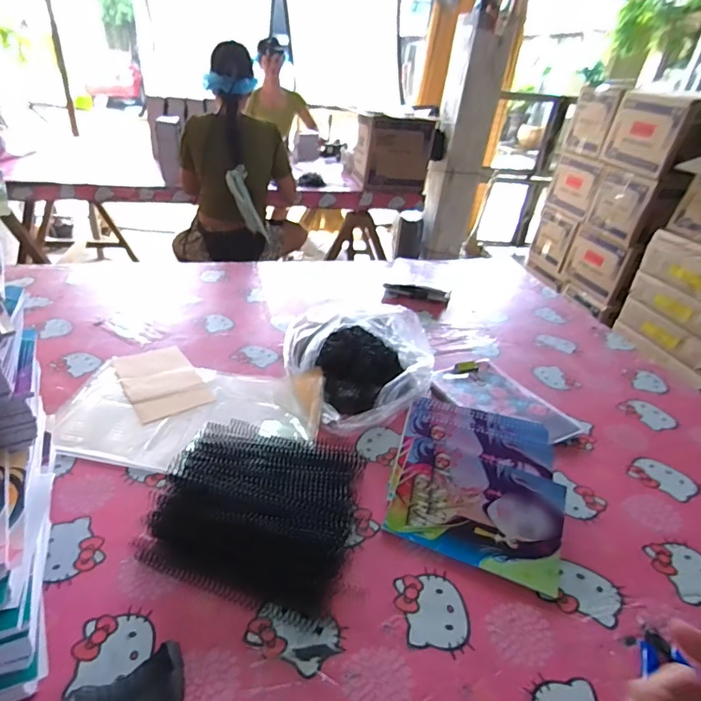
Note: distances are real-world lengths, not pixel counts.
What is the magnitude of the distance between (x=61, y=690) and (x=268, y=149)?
1.74 metres

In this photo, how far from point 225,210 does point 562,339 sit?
1.26m

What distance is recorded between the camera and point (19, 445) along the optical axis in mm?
442

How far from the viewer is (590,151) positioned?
98.97 inches

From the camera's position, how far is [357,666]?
1.386 feet

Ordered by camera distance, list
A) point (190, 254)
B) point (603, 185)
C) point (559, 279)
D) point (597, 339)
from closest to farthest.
point (597, 339) → point (190, 254) → point (603, 185) → point (559, 279)

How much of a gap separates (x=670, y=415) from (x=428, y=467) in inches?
19.56

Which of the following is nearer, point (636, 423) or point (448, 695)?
point (448, 695)

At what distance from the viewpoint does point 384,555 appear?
52.7 cm

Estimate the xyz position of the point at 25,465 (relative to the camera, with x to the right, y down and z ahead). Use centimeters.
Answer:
(-33.1, 11.7, 42.4)

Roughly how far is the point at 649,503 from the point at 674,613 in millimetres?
169

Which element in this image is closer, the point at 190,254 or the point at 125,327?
the point at 125,327

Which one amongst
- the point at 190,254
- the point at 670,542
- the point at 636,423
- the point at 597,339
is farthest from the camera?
the point at 190,254

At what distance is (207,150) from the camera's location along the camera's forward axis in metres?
1.65

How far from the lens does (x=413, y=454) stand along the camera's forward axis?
2.061 feet

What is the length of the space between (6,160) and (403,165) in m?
1.88

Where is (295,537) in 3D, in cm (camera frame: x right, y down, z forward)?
(-6.6, 21.4, 50.7)

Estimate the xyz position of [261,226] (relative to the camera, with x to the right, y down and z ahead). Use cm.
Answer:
(-35.8, -47.4, 176.4)

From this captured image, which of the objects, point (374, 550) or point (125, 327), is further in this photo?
point (125, 327)

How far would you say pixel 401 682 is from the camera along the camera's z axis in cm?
41.8

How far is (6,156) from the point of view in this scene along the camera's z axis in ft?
6.83

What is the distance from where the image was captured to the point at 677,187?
2047mm

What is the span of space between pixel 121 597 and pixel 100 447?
24.1 centimetres
